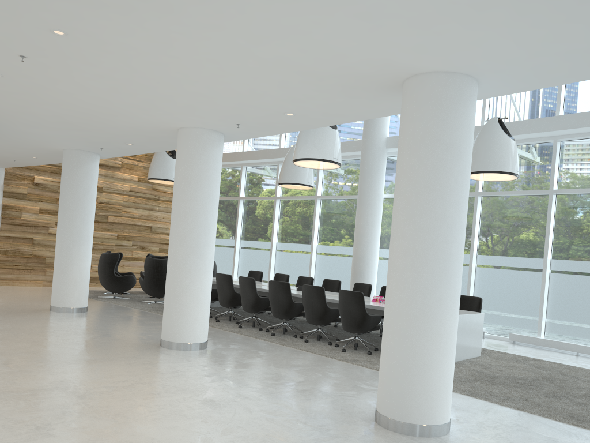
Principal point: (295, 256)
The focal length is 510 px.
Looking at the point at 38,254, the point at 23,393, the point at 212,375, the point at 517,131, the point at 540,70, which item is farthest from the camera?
the point at 38,254

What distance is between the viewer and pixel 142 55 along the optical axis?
4.54 meters

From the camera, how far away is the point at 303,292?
8697mm

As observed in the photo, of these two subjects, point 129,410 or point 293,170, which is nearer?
point 129,410

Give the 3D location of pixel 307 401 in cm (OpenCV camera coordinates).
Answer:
(12, 144, 512)

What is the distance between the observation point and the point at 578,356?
9533 millimetres

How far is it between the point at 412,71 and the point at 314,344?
16.8 feet

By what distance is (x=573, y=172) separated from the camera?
10216 millimetres

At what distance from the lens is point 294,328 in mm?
9238

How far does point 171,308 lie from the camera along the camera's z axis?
7134mm

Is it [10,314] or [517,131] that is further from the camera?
[517,131]

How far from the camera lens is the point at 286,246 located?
51.1 ft

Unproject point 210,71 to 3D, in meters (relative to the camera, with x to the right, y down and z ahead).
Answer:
(-0.80, -1.74, 4.80)

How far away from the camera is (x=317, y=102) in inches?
216

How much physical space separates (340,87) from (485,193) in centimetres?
743

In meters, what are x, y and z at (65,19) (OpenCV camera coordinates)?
(-1.76, -1.82, 3.93)

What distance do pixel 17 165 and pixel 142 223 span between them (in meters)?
4.30

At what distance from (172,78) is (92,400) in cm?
316

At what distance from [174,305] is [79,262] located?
3642mm

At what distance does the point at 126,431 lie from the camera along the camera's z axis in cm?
391

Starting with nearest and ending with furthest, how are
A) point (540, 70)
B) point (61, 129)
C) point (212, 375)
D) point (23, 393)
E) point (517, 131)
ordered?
point (540, 70)
point (23, 393)
point (212, 375)
point (61, 129)
point (517, 131)

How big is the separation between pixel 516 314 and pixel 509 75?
770 centimetres

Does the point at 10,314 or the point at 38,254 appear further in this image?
the point at 38,254
